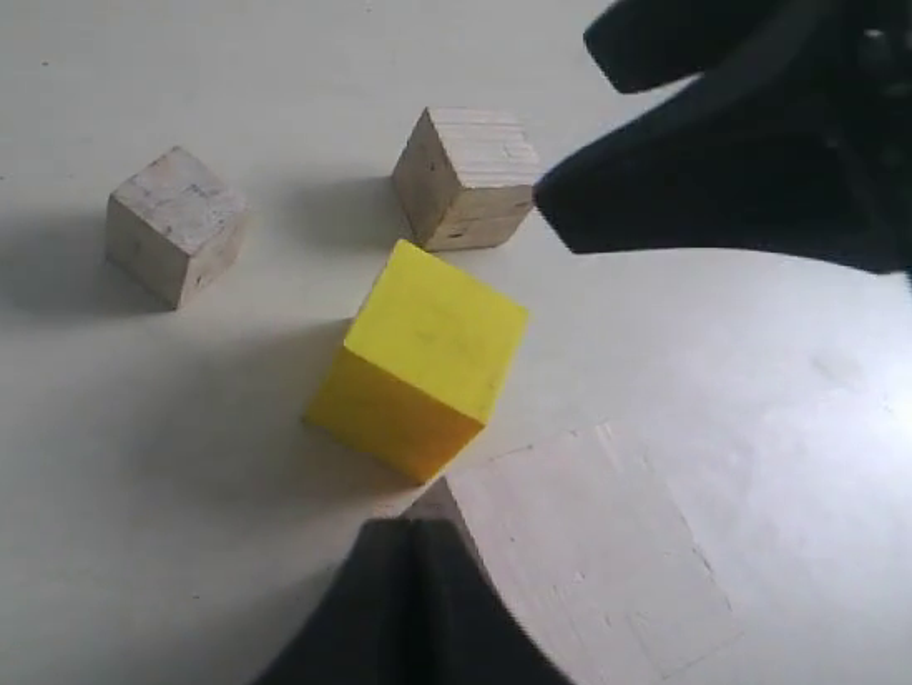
Q: Pulling the small greyish-beige cube located at column 173, row 220 toward the side edge of the photo it's farthest from: right or left?
A) left
B) right
A: B)
Q: If you had to nudge the small greyish-beige cube located at column 173, row 220 into the gripper's reach, which direction, right or left, in the camera frame would you nudge it?
A) right
B) left
A: A)
